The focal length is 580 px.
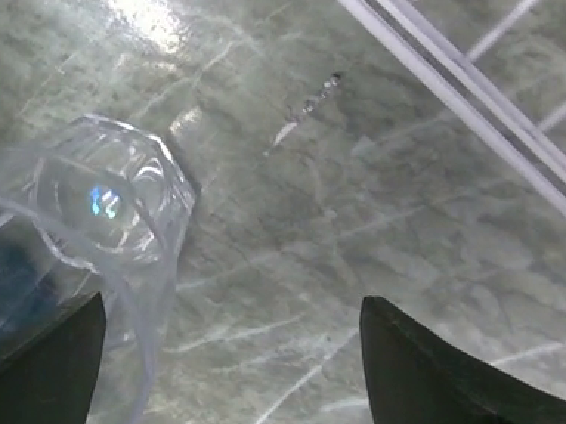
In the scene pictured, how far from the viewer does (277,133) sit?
0.202 metres

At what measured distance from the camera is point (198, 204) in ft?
0.709

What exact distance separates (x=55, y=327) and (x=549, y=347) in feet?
0.631

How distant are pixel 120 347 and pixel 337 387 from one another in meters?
0.095

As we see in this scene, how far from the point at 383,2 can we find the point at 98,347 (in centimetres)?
13.1

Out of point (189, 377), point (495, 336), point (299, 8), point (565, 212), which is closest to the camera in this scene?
point (299, 8)

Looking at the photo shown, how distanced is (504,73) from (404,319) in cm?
10.3

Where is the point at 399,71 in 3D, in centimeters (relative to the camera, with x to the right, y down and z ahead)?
(3.7, -4.5, 19.1)

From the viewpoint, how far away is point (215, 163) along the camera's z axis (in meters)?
0.209

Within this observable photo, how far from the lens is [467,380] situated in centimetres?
9.0

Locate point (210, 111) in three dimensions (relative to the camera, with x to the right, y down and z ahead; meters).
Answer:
(-0.025, -0.035, 0.201)

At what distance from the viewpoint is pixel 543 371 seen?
0.773 ft

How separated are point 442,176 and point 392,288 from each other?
48 millimetres

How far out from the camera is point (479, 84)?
0.191 m

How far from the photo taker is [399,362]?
0.113 metres

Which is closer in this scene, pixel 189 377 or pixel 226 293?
pixel 226 293

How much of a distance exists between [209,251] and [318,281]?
0.144 feet

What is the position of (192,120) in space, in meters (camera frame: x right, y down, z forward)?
(-0.032, -0.032, 0.203)

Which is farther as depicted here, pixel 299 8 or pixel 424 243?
pixel 424 243

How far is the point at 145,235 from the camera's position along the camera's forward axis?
0.723ft

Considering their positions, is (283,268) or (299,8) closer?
(299,8)

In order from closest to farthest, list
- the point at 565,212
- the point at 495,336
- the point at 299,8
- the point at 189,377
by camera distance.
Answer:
the point at 299,8 < the point at 565,212 < the point at 495,336 < the point at 189,377

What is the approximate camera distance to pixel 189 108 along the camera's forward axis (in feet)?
0.660
